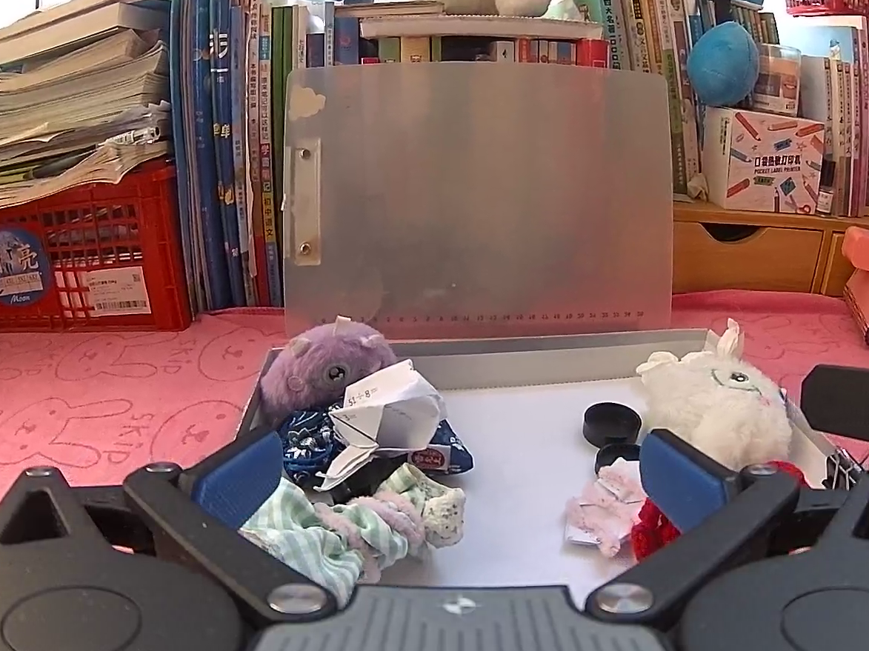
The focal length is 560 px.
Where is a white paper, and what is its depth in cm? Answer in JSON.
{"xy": [390, 412], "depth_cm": 22.0}
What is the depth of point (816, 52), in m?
0.478
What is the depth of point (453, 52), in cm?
43.1
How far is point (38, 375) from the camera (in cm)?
33.8
